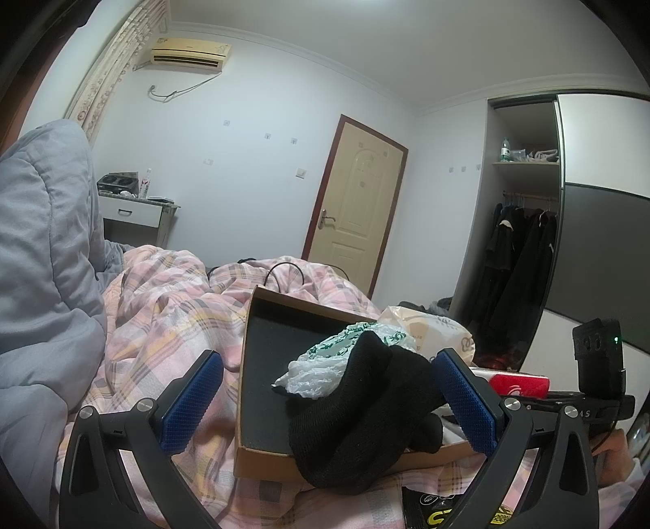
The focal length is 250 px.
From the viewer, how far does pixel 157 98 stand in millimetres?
1404

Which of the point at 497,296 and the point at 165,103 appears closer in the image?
the point at 497,296

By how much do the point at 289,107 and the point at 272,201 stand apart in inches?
37.35

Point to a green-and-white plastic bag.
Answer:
(325, 359)

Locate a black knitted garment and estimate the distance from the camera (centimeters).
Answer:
(366, 416), 10.6 centimeters

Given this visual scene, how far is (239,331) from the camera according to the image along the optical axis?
254 millimetres

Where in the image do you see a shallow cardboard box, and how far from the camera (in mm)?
(264, 468), 99 mm

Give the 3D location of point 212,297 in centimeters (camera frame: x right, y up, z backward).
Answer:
(-14.4, -2.7, -28.7)

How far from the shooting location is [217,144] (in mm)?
1792

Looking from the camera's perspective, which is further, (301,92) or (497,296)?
(301,92)

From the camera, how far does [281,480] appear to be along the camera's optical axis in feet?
0.346

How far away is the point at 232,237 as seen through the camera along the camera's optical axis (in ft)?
6.734

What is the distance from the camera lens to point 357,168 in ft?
7.790

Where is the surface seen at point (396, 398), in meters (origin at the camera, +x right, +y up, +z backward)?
(0.033, -0.059, -0.107)

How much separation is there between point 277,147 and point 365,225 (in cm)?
118.5

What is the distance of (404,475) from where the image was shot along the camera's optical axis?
0.124 metres

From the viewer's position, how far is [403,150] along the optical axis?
254.6 centimetres

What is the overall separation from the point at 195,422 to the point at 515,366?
5.033 feet

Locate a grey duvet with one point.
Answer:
[44,252]

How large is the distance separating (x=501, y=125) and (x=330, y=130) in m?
1.597

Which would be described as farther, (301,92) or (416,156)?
(416,156)
